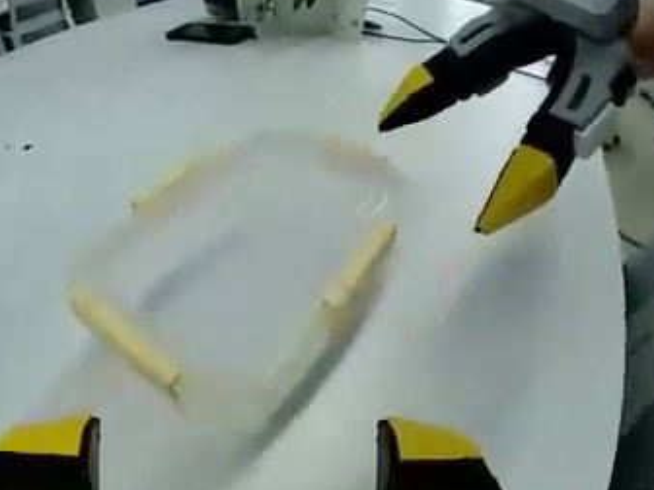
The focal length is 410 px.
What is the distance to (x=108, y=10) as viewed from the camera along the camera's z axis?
2.565 meters

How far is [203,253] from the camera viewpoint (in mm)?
269

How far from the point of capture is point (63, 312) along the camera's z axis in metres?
0.216

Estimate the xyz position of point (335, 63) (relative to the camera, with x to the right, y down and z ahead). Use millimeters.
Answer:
(22, -276, 589)

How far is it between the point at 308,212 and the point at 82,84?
1.433 feet

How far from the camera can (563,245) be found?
32.1 centimetres

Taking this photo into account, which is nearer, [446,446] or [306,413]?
[446,446]

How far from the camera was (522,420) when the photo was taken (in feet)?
0.663

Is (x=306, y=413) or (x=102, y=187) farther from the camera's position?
(x=102, y=187)

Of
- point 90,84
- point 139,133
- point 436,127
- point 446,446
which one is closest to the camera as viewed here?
point 446,446

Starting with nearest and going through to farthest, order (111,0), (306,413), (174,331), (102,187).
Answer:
(306,413) → (174,331) → (102,187) → (111,0)

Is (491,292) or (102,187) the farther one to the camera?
(102,187)

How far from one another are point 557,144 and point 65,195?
35.8 centimetres

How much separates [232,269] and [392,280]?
10.5 cm

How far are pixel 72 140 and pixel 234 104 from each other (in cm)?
18.9

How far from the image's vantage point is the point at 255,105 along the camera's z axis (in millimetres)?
448

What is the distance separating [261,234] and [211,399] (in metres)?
0.130

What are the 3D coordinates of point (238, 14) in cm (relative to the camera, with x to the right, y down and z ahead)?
(-16.5, -47.9, 74.6)

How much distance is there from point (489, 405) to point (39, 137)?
495 mm

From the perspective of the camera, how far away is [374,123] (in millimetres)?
441

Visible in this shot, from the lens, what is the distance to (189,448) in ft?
0.568

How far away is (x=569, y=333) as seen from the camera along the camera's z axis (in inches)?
9.89

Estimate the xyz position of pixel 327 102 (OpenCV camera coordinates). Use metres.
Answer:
(0.005, -0.169, 0.472)
